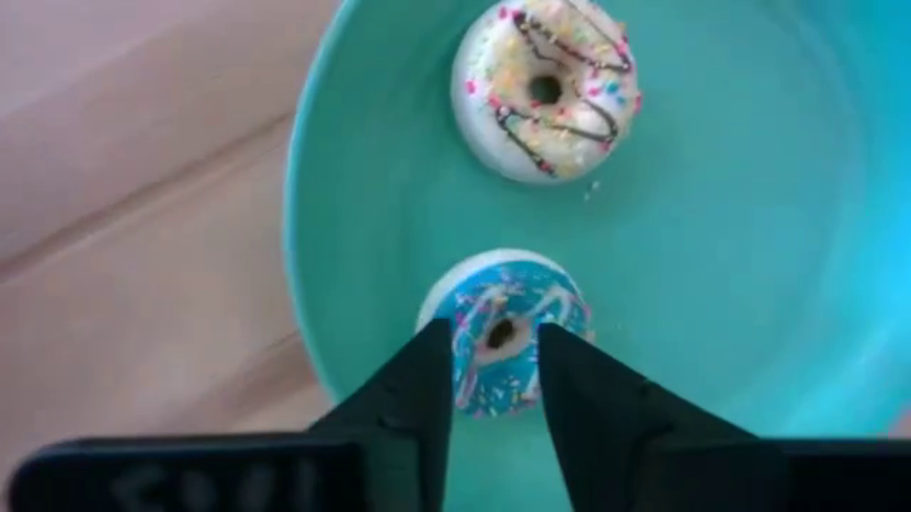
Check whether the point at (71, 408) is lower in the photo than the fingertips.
Yes.
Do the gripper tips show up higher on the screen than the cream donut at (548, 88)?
No.
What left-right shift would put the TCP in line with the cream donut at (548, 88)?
Right: 1.2 centimeters.
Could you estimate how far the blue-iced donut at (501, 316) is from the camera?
~11.7 centimeters.
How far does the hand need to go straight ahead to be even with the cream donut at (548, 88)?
~2.4 centimeters.
